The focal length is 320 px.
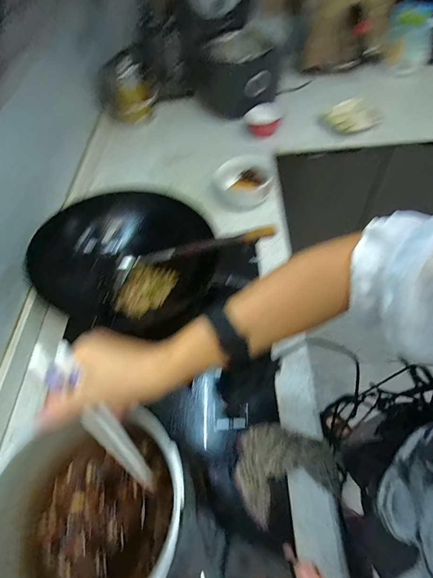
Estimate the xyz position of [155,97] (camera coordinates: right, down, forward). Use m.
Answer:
(-0.205, -0.639, 1.093)

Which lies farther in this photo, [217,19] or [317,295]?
[217,19]

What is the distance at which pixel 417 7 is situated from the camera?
1.078 metres

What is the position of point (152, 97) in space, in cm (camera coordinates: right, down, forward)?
(-21.4, -64.3, 109.8)

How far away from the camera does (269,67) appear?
1089 mm

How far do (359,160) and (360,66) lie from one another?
17.69 inches

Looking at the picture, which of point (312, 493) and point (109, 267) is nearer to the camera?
point (312, 493)

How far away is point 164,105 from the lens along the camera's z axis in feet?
3.643

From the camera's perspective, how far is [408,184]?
1090mm

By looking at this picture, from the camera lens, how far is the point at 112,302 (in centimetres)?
60.9

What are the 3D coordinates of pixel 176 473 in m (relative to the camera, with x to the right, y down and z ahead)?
(-0.041, 0.190, 0.327)

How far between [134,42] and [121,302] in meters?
1.051

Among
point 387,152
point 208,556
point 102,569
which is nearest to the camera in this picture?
point 208,556

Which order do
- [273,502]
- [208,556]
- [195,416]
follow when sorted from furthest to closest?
[195,416] → [273,502] → [208,556]

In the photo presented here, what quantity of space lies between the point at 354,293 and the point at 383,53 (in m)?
1.298

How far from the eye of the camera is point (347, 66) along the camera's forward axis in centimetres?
122.9

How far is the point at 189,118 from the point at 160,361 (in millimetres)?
1059

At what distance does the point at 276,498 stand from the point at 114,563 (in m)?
0.232

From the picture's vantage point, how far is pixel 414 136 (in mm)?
1694

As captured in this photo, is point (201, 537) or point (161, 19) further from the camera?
point (161, 19)

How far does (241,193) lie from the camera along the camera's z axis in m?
0.855

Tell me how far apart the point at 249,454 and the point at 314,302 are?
12.50 inches

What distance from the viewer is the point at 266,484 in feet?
1.582
